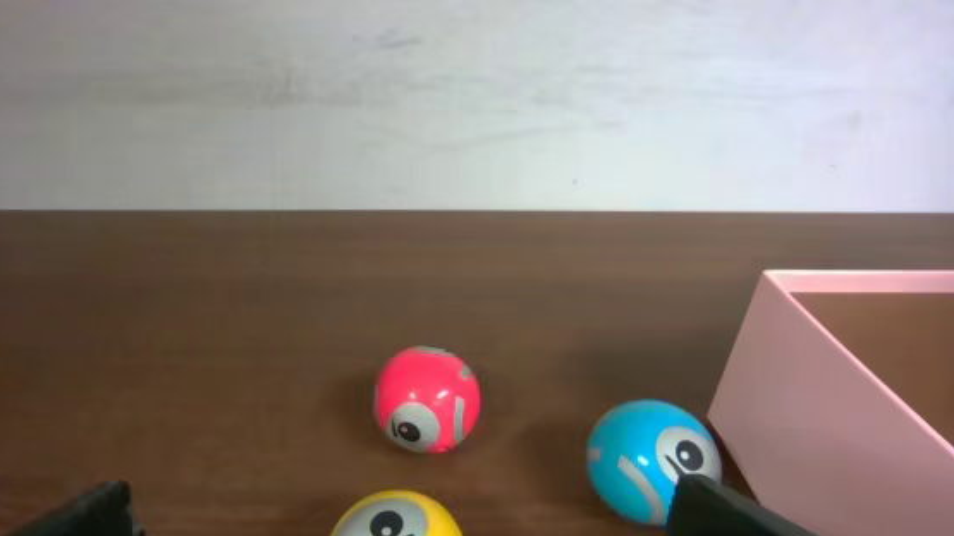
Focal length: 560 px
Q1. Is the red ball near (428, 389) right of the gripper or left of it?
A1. That's right.

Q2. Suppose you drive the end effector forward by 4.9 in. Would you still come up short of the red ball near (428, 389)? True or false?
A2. true

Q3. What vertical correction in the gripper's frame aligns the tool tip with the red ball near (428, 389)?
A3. The gripper should go 3.6 in down.

